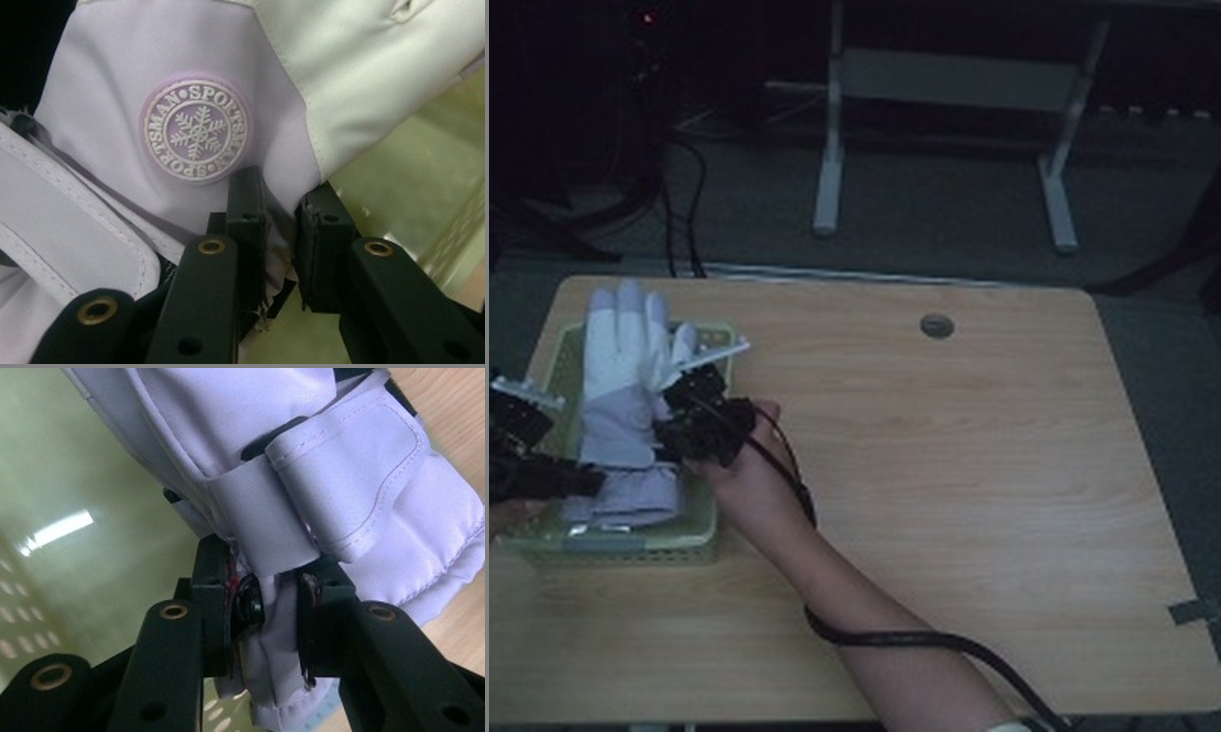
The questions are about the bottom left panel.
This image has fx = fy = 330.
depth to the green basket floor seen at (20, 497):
18 centimetres
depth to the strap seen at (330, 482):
7 centimetres
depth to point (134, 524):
20 centimetres
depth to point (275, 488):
8 centimetres
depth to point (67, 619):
18 centimetres
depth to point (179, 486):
9 centimetres
